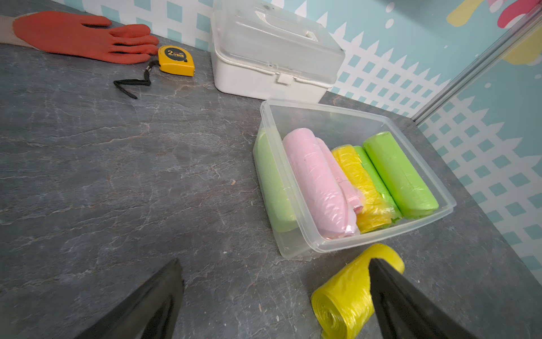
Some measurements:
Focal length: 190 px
Is the gripper's horizontal pixel coordinate smaller or larger than the yellow roll at (341,300)'s, when x is measured from the right edge of the camera image?
1: larger
2: smaller
1
Which of the yellow roll at (341,300) or the green roll at (415,199) could the wrist camera touch with a shorter straight move?
1: the green roll
2: the yellow roll
2
If a cord tied at the lens exactly reached the pink roll at (334,215), would it be too short for the green roll at (415,199)?
1: no
2: yes
2
